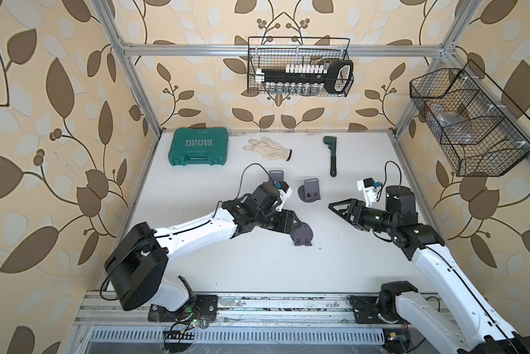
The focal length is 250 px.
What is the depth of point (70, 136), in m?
0.718
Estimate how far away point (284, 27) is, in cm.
88.5
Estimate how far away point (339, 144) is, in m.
1.184
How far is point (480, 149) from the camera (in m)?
0.752
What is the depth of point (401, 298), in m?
0.627
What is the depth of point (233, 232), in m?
0.580
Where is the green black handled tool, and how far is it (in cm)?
(331, 142), 116.5 cm
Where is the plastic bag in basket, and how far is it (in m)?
(456, 127), 0.710 m
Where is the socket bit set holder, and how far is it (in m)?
(331, 76), 0.845 m
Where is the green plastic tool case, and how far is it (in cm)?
(189, 145), 111.3 cm
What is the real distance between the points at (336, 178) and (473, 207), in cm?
46.0
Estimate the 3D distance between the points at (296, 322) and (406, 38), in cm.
102.3
